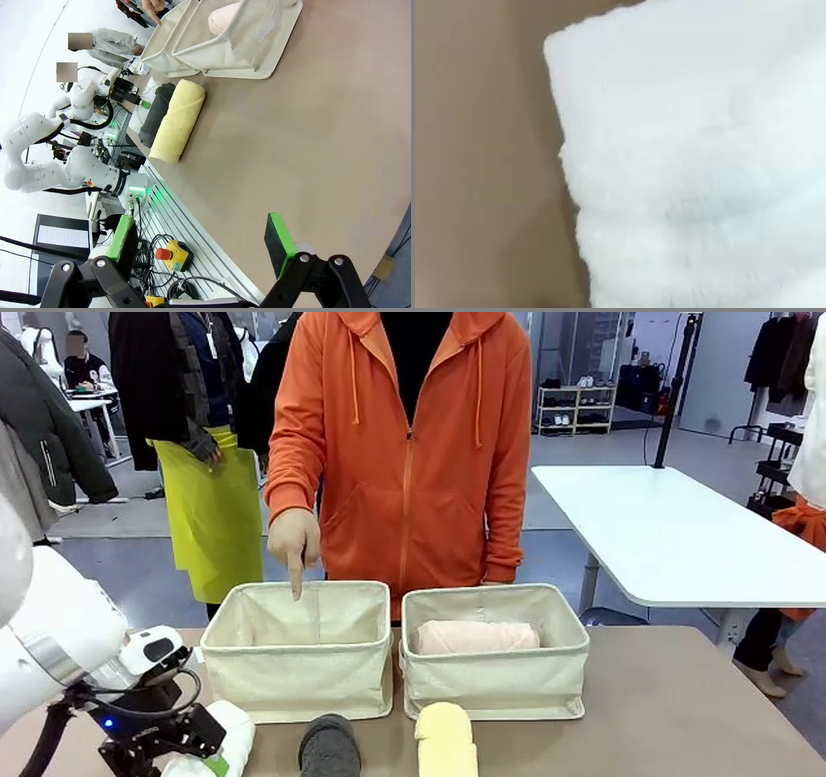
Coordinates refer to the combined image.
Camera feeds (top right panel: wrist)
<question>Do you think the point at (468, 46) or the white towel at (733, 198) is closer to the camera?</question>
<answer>the white towel at (733, 198)</answer>
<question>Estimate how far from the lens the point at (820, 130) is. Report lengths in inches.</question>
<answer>2.9 inches</answer>
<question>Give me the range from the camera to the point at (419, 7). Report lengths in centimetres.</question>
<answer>11.6 centimetres</answer>
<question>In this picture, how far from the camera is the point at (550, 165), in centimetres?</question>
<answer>13.8 centimetres</answer>
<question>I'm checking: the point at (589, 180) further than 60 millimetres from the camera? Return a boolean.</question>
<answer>true</answer>
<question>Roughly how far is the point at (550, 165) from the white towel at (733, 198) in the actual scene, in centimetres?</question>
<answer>7.4 centimetres</answer>
